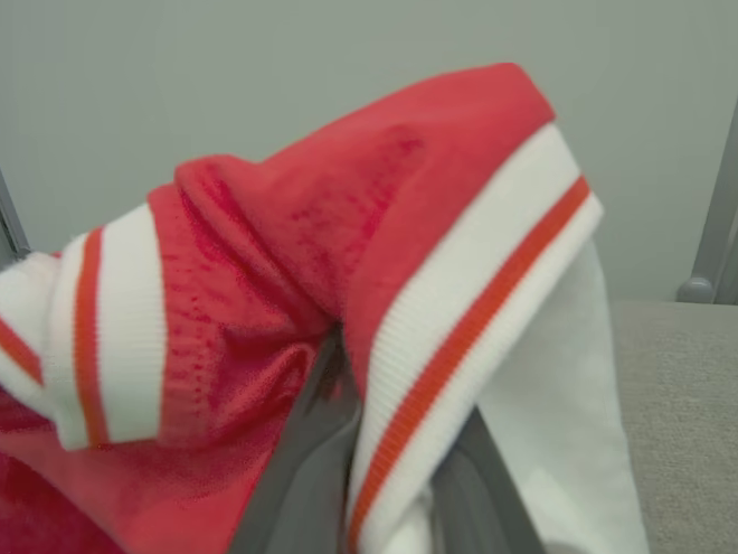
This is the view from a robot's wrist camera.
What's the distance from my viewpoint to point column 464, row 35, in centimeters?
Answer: 60.4 cm
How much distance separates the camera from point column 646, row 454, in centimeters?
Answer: 25.9 cm
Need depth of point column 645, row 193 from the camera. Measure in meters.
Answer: 0.641 m
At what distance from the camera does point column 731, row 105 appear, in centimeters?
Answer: 57.9 cm
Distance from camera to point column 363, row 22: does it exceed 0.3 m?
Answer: yep
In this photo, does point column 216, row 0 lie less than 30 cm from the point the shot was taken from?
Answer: nope
